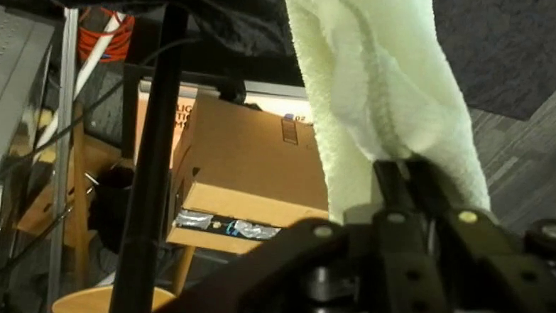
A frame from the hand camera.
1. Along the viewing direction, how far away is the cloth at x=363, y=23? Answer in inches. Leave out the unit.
6.3
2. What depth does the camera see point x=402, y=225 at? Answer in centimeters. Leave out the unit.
12.4
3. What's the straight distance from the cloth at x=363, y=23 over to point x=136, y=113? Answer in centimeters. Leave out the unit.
115.2
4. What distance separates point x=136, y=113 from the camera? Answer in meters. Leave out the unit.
1.253
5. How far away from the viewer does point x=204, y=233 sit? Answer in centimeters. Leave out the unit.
113.1
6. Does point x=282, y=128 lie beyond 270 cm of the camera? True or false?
false
